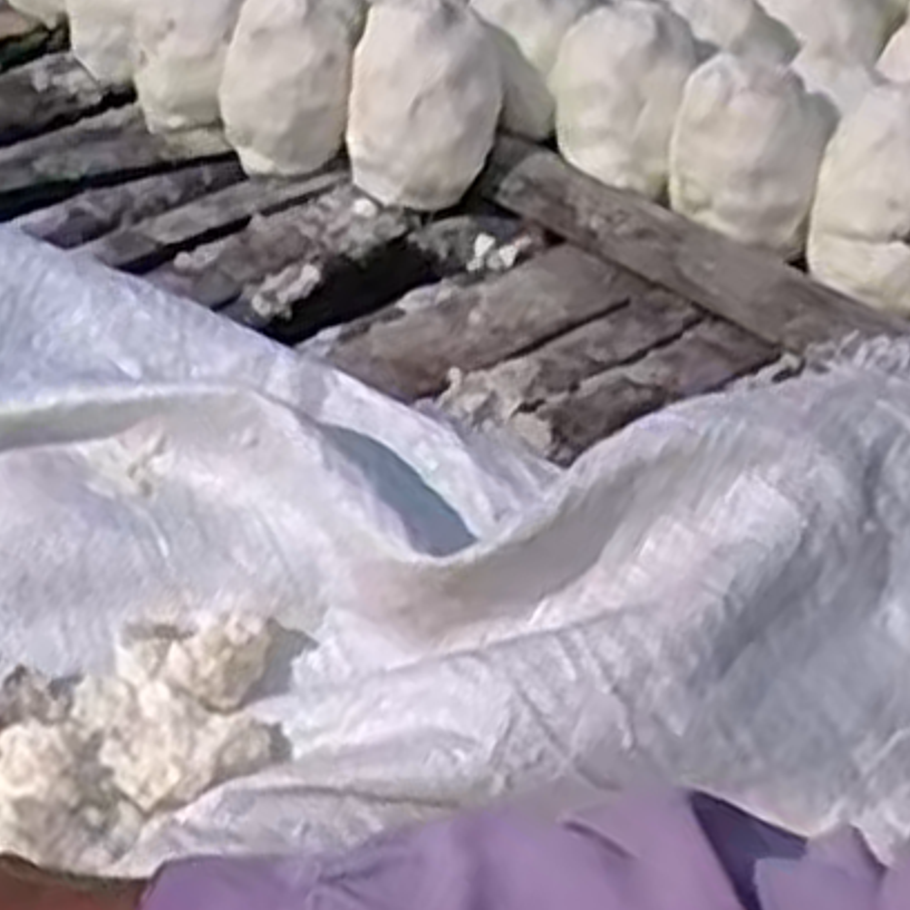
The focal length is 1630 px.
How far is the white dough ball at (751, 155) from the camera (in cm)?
87.3
